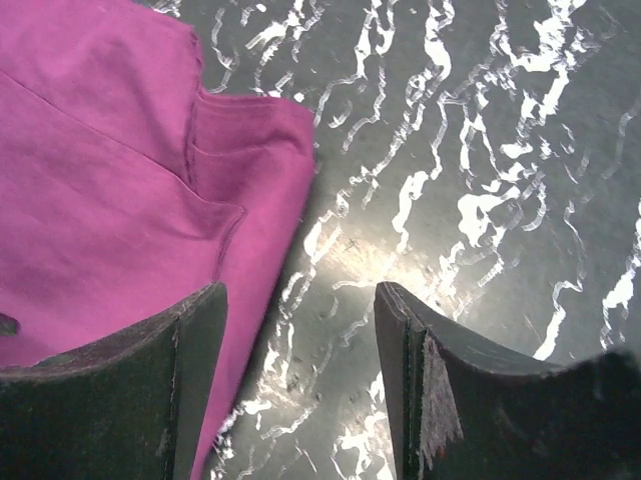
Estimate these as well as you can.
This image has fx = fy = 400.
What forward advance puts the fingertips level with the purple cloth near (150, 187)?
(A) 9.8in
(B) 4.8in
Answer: B
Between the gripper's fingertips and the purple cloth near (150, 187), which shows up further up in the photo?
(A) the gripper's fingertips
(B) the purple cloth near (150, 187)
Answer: B
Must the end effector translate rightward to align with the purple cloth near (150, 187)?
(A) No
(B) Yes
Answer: A
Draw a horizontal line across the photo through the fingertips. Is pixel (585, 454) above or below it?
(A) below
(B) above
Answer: A
